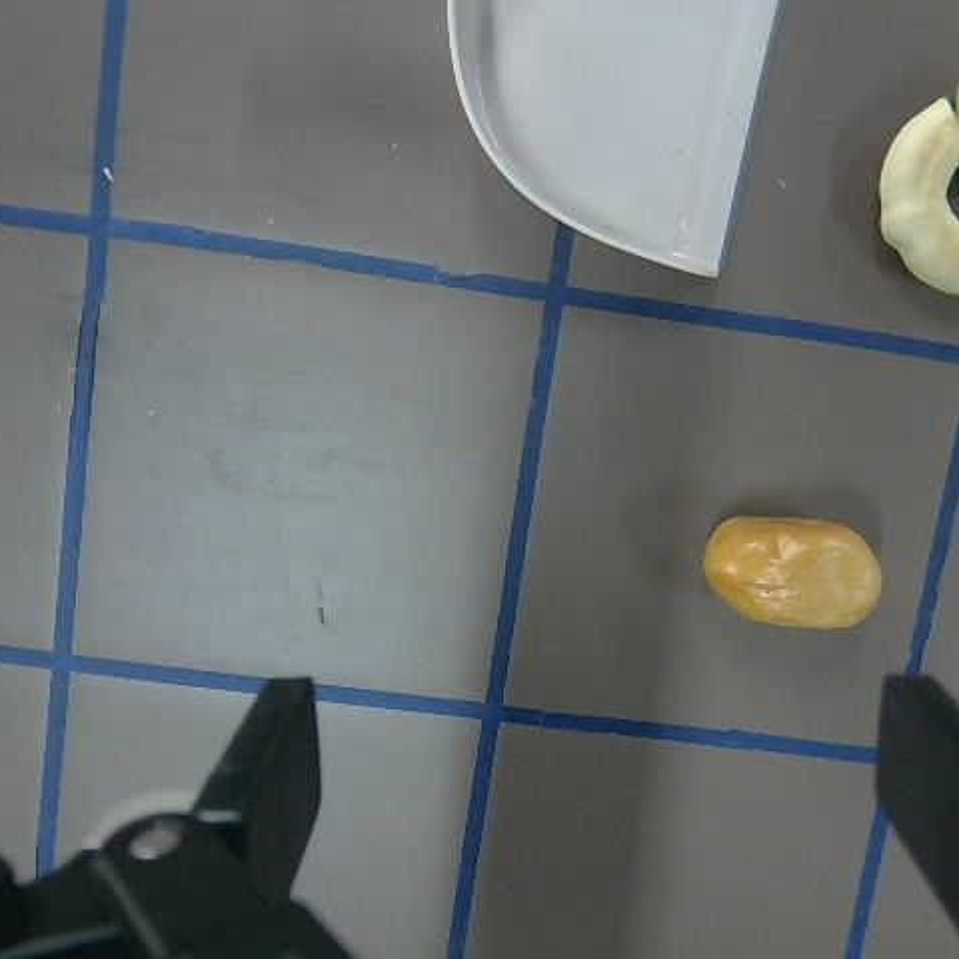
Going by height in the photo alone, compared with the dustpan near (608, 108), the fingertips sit lower.
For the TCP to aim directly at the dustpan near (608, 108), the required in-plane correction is 2 cm to the right and 16 cm up.
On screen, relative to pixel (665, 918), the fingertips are higher.
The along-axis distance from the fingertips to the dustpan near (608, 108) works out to 36 cm.
